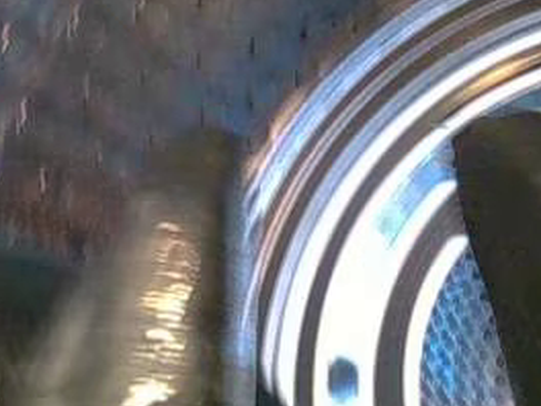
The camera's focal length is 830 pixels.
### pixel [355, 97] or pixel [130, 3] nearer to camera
pixel [130, 3]

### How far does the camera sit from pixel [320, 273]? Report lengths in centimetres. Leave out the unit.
59.8

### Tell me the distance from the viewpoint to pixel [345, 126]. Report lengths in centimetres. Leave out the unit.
59.6

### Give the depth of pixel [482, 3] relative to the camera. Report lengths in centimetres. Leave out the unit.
56.1

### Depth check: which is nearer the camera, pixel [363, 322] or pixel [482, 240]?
pixel [482, 240]

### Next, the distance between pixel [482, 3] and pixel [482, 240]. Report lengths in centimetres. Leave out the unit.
51.3

